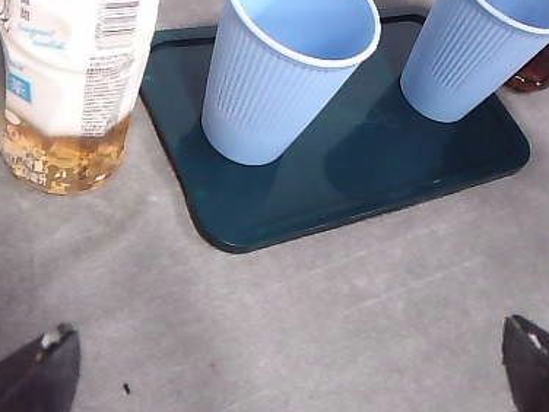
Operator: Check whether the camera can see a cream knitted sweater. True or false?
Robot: False
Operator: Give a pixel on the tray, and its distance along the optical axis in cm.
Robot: <297, 202>, 39.8 centimeters
